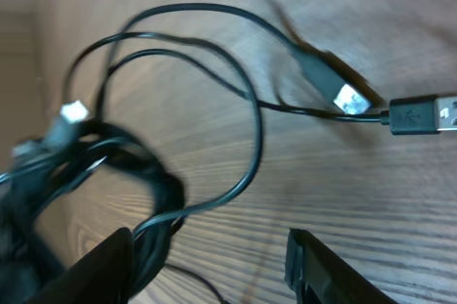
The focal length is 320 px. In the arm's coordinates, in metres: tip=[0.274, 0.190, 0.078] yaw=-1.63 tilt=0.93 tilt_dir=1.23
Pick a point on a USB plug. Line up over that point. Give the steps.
USB plug: at (425, 114)
Going straight down, the gripper lands at: (366, 178)
Gap right in the picture ≈ 0.024 m
Gap up in the picture ≈ 0.035 m
Picture right, in the arm's axes = (cos(yaw), sin(yaw)) = (cos(-1.63), sin(-1.63)) = (-0.059, -0.998)
Picture up, in the arm's axes = (-sin(yaw), cos(yaw)) = (0.998, -0.059)
Move = gap right × picture right + gap up × picture up = 0.024 × (-0.059, -0.998) + 0.035 × (0.998, -0.059) = (0.034, -0.026) m
Target = tip + move = (0.274, 0.190) + (0.034, -0.026) = (0.308, 0.164) m
Length of the move = √(0.034² + (-0.026)²) = 0.043 m
Lined up before moving (within 0.02 m)? 0.043 ≥ 0.02, so no
